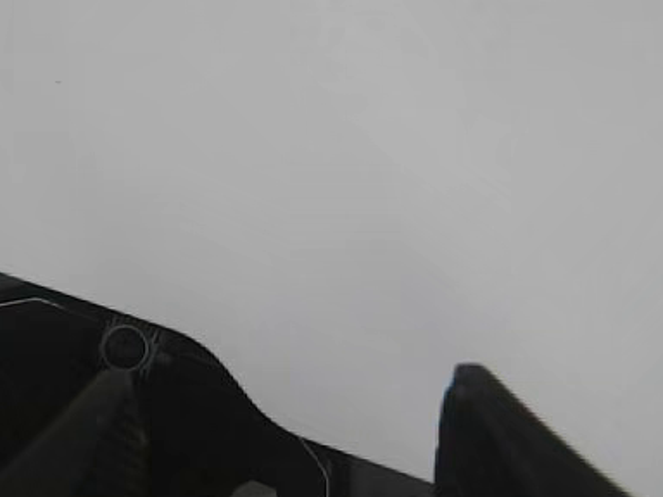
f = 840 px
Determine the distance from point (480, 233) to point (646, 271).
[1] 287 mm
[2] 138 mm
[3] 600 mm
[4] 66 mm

4

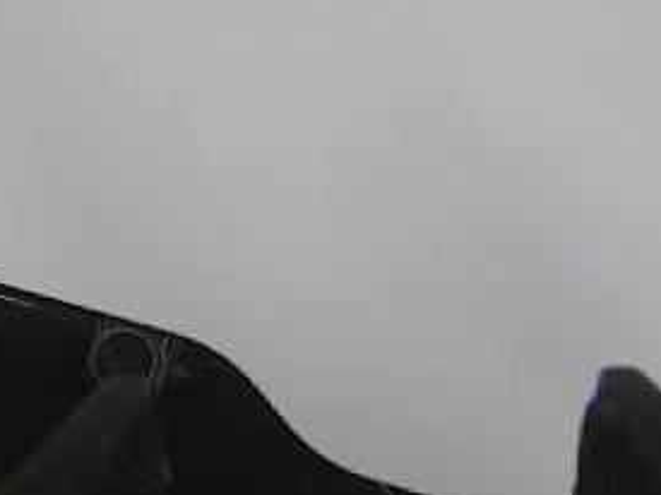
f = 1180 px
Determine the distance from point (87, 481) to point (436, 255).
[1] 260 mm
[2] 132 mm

1

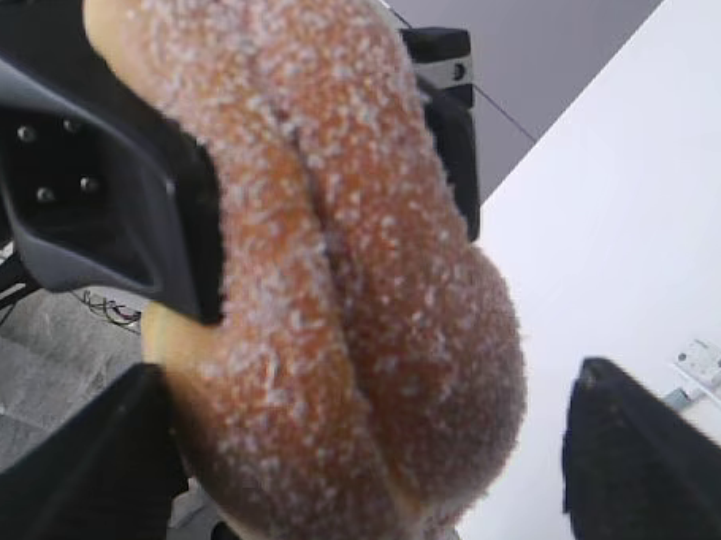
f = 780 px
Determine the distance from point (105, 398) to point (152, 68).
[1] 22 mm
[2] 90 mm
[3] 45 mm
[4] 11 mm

3

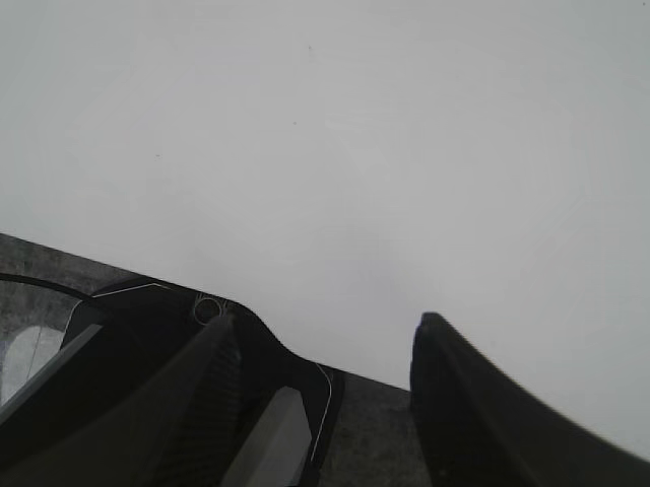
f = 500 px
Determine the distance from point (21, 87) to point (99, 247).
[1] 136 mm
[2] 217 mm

1

